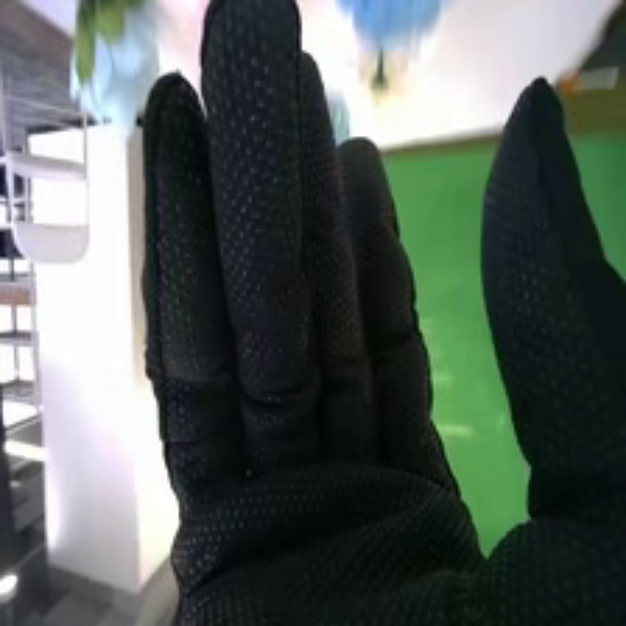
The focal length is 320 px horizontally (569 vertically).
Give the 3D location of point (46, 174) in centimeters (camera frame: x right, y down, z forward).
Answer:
(-175.6, -49.9, 203.5)

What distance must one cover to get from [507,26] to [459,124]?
0.394 feet

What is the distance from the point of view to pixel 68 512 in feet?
9.456

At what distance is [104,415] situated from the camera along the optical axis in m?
2.782

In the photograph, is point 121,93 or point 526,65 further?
point 526,65

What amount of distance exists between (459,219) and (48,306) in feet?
11.128

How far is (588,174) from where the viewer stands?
0.953 m

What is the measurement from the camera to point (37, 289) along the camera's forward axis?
9.327 feet

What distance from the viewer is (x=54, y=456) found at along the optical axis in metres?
2.888

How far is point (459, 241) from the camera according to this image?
1.157m

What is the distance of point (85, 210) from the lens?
230.9 cm

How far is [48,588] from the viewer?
9.656 ft

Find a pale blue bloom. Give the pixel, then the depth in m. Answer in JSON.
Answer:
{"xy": [124, 71], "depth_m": 0.151}

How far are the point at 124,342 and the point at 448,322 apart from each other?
2.662m

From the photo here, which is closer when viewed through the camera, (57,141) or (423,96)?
(423,96)

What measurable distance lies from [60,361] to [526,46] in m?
3.621

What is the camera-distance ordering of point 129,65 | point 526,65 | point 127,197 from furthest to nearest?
point 127,197, point 526,65, point 129,65

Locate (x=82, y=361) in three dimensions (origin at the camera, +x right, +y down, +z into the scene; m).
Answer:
(-2.088, 0.256, 2.796)
